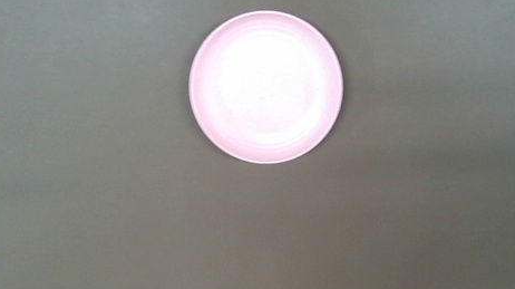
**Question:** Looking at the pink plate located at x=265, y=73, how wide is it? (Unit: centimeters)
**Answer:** 19.9

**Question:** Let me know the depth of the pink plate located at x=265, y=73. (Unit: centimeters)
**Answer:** 57.8

